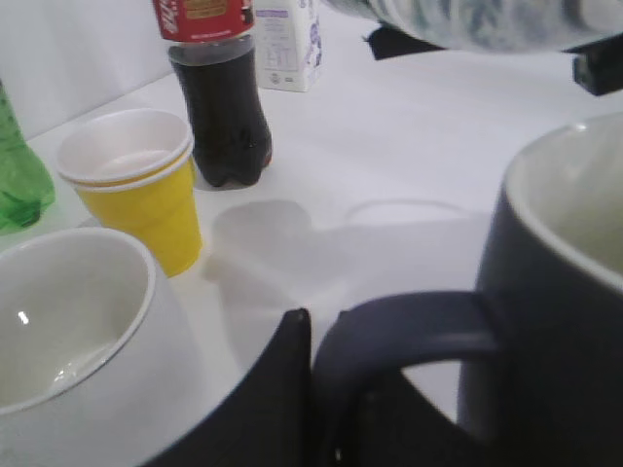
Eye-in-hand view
> Of the handle at 409,326 and the white carton at 287,44, which sits deeper in the scene?
the white carton
> Of the cola bottle at 219,108 and pixel 138,66, which sits deeper in the scene?
pixel 138,66
> Of pixel 268,255 and pixel 210,449, which sits deeper in the scene?
pixel 268,255
